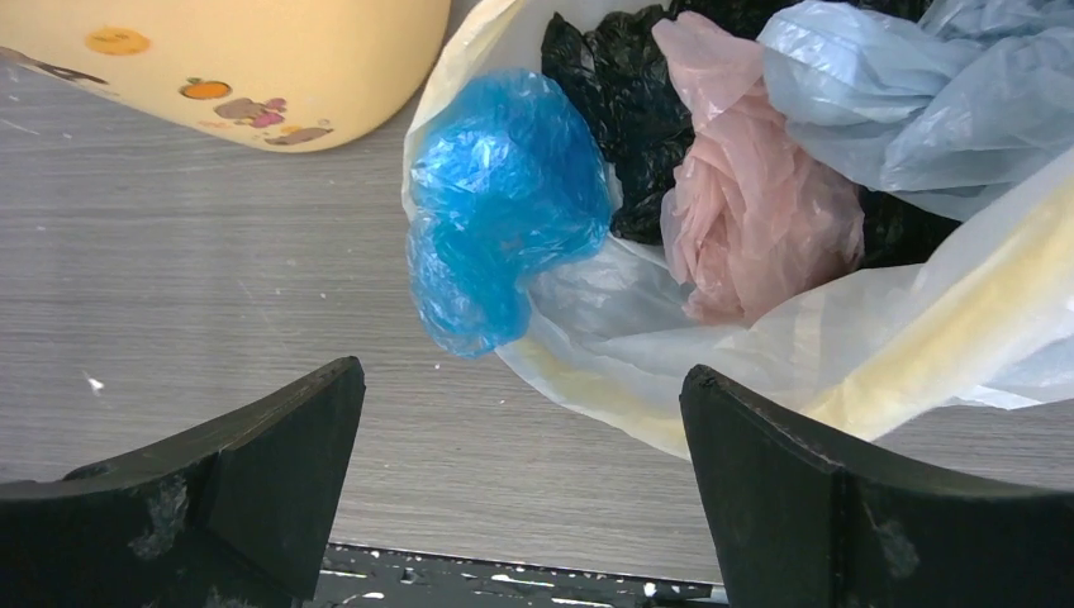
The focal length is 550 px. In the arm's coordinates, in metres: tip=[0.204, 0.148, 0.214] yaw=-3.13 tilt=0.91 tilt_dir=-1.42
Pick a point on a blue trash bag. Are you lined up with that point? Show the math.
Blue trash bag: pixel (505, 215)
Where the gripper would land if lowered vertically: (576, 347)
Offset right in the picture ≈ -0.025 m
Offset up in the picture ≈ 0.063 m
Picture right, in the arm's axes = (cos(yaw), sin(yaw)) = (cos(-3.13), sin(-3.13)) = (-1.000, -0.012)
Picture up, in the arm's axes = (-sin(yaw), cos(yaw)) = (0.012, -1.000)
Move = offset right * picture right + offset up * picture up = -0.025 * (-1.000, -0.012) + 0.063 * (0.012, -1.000) = (0.026, -0.063) m
Target = tip + move = (0.204, 0.148) + (0.026, -0.063) = (0.230, 0.085) m
Distance to move = sqrt(0.026^2 + (-0.063)^2) = 0.068 m
Lined up (within 0.02 m)? 0.068 >= 0.02, so no
